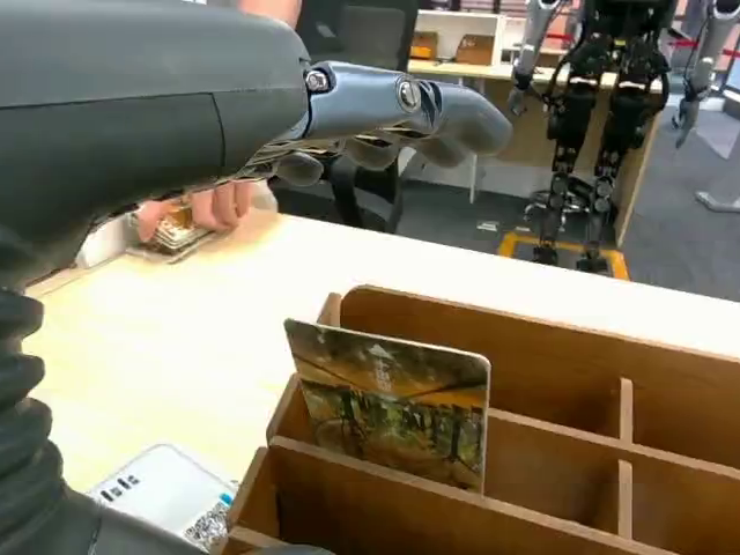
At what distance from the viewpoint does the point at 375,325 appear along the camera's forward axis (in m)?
0.180

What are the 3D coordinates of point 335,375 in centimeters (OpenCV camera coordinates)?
(-0.9, 2.7, 13.6)

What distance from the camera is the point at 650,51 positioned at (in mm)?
1615

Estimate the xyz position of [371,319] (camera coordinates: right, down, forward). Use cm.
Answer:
(0.1, 1.5, 18.0)

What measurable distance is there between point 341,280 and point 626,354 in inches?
12.92

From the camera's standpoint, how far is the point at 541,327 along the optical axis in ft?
0.520

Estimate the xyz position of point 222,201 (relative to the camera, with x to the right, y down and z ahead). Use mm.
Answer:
(-150, -77, 509)

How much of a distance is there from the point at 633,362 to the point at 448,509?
7.4 cm

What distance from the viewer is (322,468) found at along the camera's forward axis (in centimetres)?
14.0

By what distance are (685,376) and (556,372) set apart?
3.7 cm

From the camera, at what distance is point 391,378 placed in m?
0.128

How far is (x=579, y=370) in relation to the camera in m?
0.160

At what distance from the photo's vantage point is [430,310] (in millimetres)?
171

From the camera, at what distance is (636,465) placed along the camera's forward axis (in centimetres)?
13.2

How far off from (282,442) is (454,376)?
57 millimetres

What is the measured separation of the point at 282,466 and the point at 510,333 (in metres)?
0.083

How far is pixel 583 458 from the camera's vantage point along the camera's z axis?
13.7 cm
